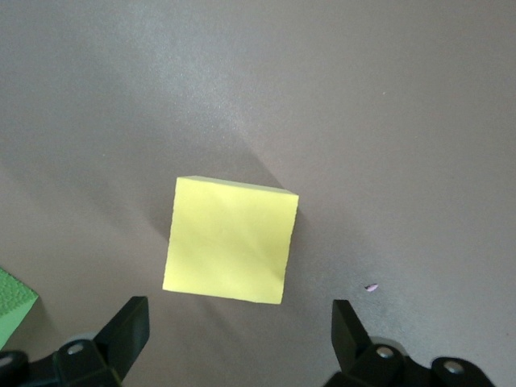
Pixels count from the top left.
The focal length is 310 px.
(1) what's the in-plane offset to the yellow block @ column 230, row 240 from the tool tip's line
Give it in mm.
Solution: 5 left and 40 up
(2) Am I, at my fingertips, closer than 200 millimetres to the green cube @ column 12, row 299?
Solution: Yes
(3) What's the camera depth reading for the yellow block @ column 230, row 240, in mm? Number only.
Solution: 163
